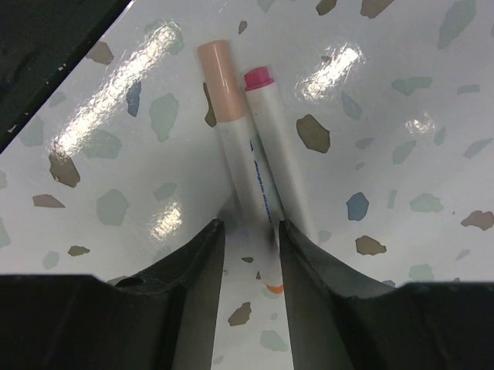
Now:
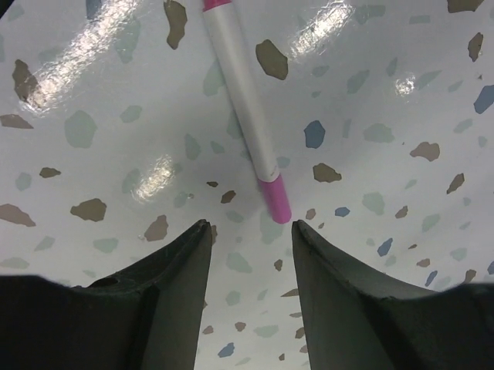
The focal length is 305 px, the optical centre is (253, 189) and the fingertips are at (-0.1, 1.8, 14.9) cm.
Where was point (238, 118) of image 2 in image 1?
[277, 191]
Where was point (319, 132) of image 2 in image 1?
[362, 204]
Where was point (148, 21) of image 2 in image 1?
[187, 101]
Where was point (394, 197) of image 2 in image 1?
[444, 269]
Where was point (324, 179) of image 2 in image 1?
[368, 251]
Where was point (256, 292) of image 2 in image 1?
out of view
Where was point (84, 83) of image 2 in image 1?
[120, 163]
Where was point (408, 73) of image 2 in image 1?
[458, 142]
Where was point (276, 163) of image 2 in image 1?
[317, 236]
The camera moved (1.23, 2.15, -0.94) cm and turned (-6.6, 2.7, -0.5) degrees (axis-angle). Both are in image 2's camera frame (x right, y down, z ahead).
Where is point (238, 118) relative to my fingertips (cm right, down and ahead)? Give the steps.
Same point in image 1: (277, 191)
Lens distortion: small
With the camera's turn undone = (277, 191) rotated by (6.6, -2.7, 0.5) degrees = (263, 156)
Parallax in y = 156 - 118 = 38 px
Pixels from centre = 156 - 189 = -33 px
Depth = (focal length * move down - pixels from centre * move ahead) / parallax = (305 * 2.15 - (-33) * (-0.94)) / 38 = (655.75 - 31.02) / 38 = 624.73 / 38 = 16.4 cm
Right of the camera = (x - centre x) * depth / focal length = (238 - 253) * 16.4 / 305 = -0.8 cm
Down from the camera = (y - centre y) * depth / focal length = (118 - 189) * 16.4 / 305 = -3.8 cm
Offset = (right, down, depth) - fingertips = (-0.8, -3.8, 16.4) - (-0.1, 1.8, 14.9) = (-0.7, -5.6, 1.5) cm
Between the fingers? no
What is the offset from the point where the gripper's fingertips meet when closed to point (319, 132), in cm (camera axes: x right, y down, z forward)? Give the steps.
Same point in image 1: (362, 204)
Lens distortion: small
With the camera's turn undone = (362, 204) rotated by (6.6, -2.7, 0.5) degrees = (346, 170)
Parallax in y = 170 - 132 = 38 px
Pixels from centre = 170 - 189 = -19 px
Depth = (focal length * move down - pixels from centre * move ahead) / parallax = (305 * 2.15 - (-19) * (-0.94)) / 38 = (655.75 - 17.86) / 38 = 637.89 / 38 = 16.8 cm
Right of the camera = (x - centre x) * depth / focal length = (319 - 253) * 16.8 / 305 = 3.6 cm
Down from the camera = (y - centre y) * depth / focal length = (132 - 189) * 16.8 / 305 = -3.1 cm
Offset = (right, down, depth) - fingertips = (3.6, -3.1, 16.8) - (-0.1, 1.8, 14.9) = (3.7, -4.9, 1.9) cm
Between the fingers? no
